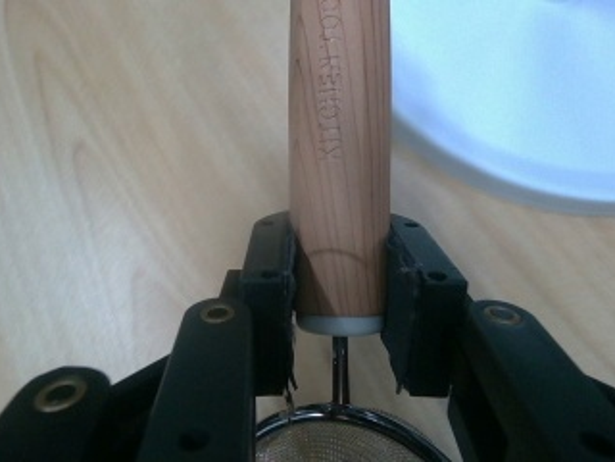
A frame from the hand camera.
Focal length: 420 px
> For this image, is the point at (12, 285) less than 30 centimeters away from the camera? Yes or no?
Yes.
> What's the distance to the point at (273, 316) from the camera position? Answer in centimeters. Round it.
8 centimeters.
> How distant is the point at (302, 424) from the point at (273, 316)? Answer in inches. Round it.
1 inch.
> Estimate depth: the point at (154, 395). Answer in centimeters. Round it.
7 centimeters.
